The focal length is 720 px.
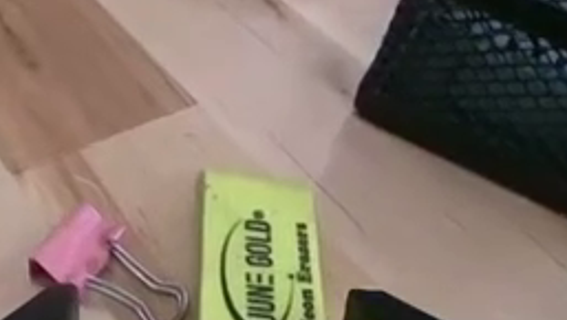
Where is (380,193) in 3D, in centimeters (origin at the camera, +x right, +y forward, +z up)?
(1.9, 14.9, -0.7)

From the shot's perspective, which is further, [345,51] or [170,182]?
[345,51]

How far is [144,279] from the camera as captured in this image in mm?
119

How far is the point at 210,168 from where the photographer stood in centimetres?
14.1

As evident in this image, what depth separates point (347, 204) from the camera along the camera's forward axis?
14.4 cm

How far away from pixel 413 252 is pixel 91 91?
72 millimetres

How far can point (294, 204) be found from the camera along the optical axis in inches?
5.10

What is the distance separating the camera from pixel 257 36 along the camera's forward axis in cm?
17.6

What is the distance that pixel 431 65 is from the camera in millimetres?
149

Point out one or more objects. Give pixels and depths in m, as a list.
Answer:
- pink binder clip (91, 261): 0.117 m
- yellow eraser (265, 316): 0.112 m

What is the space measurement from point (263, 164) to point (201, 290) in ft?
0.131

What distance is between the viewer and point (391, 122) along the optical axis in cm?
16.1

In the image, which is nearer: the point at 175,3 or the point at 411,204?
the point at 411,204

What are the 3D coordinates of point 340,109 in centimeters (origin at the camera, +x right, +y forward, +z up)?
(1.2, 16.4, 1.1)

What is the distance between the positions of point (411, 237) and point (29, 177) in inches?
2.87

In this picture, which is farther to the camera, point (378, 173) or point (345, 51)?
point (345, 51)

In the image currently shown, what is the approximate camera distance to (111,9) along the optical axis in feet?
0.556

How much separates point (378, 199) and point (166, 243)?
4.5cm
